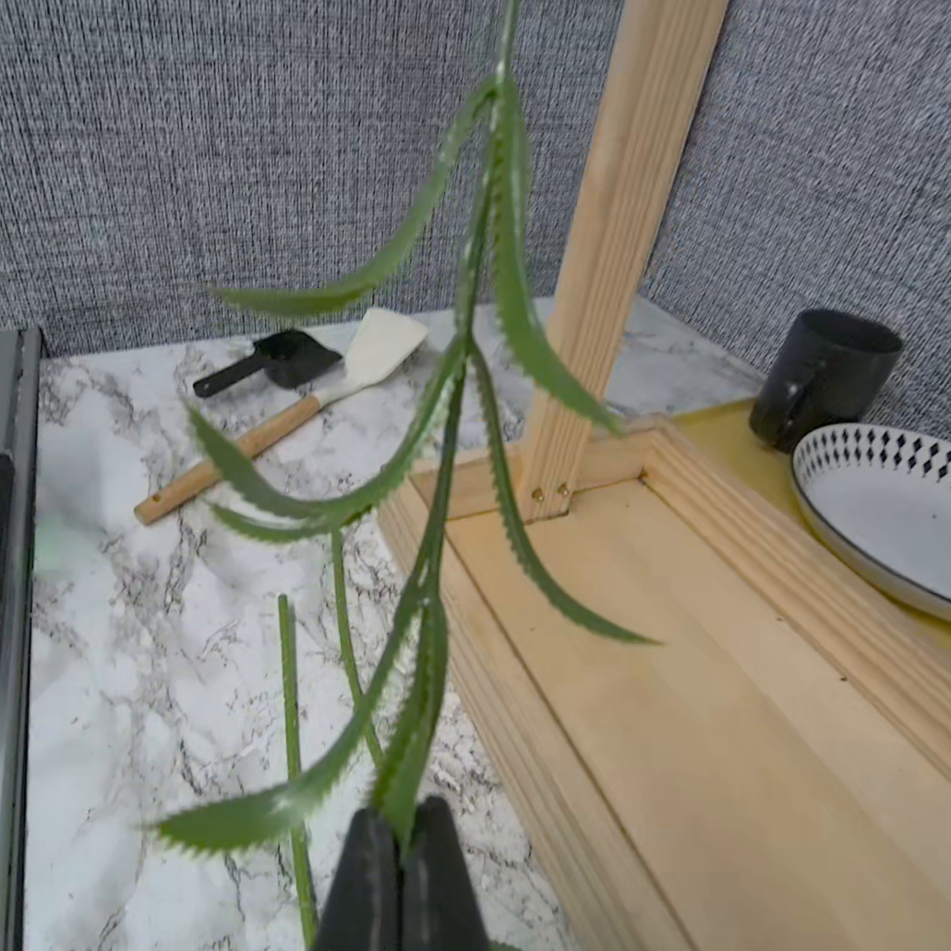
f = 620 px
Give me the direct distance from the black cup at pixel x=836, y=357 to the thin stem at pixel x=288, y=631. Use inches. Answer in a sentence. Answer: The Euclidean distance from the black cup at pixel x=836, y=357 to the thin stem at pixel x=288, y=631 measures 18 in.
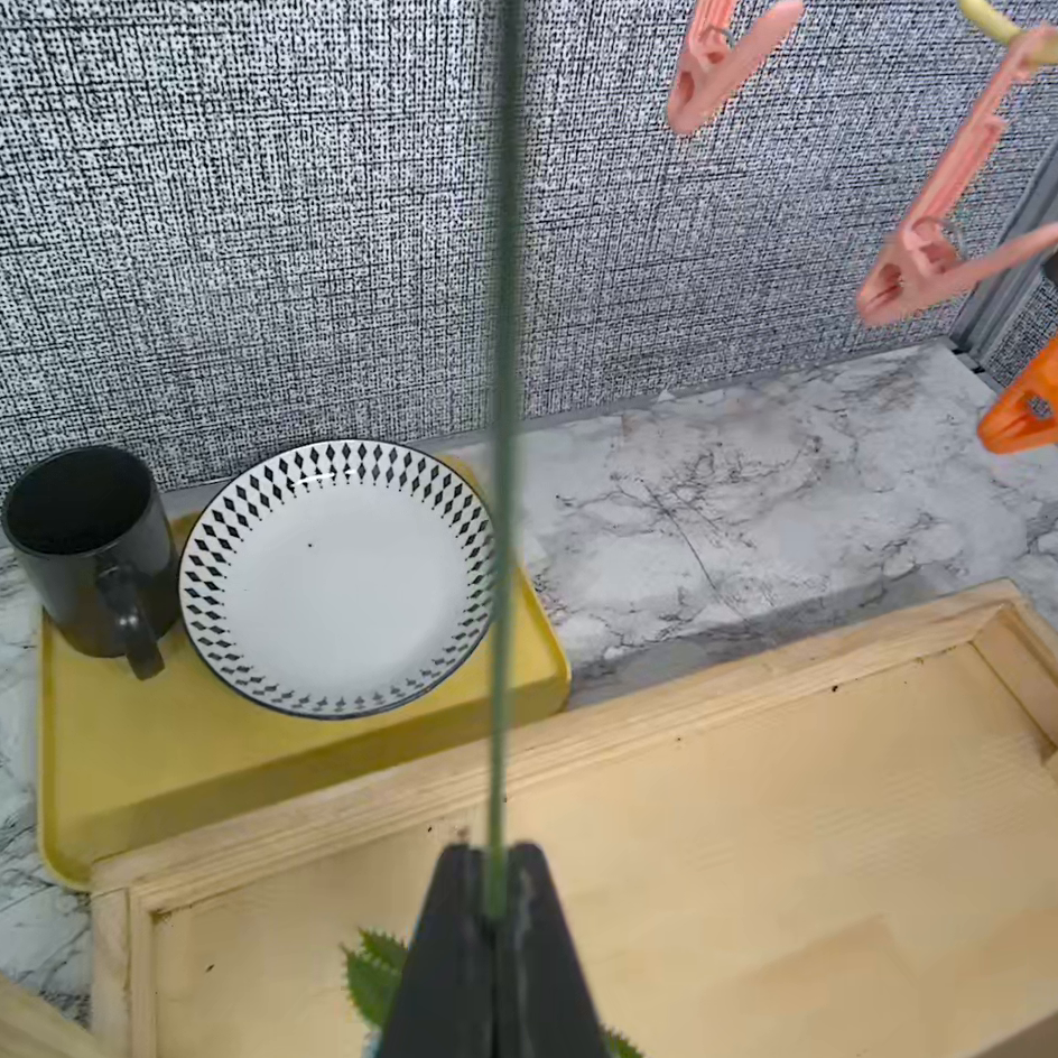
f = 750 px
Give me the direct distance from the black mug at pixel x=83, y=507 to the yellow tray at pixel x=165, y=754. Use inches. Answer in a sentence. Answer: The Euclidean distance from the black mug at pixel x=83, y=507 to the yellow tray at pixel x=165, y=754 measures 6 in.
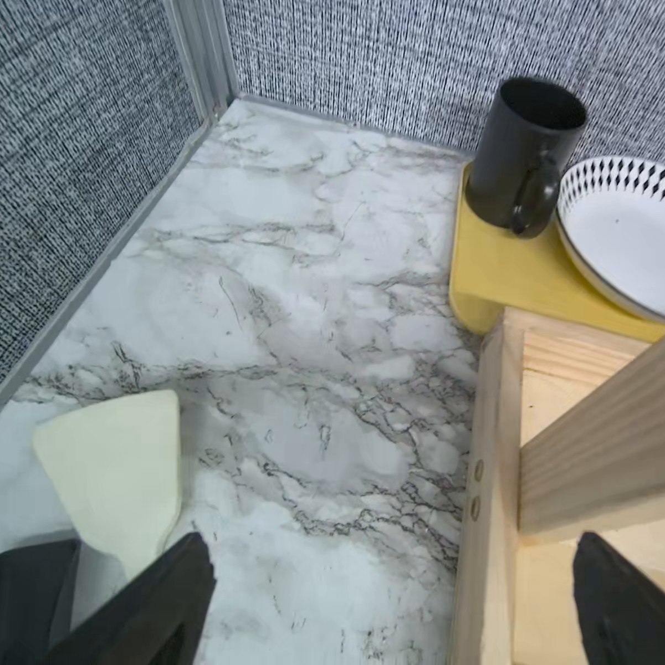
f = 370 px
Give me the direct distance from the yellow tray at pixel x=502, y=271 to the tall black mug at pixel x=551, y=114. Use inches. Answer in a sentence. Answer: The Euclidean distance from the yellow tray at pixel x=502, y=271 to the tall black mug at pixel x=551, y=114 measures 5 in.
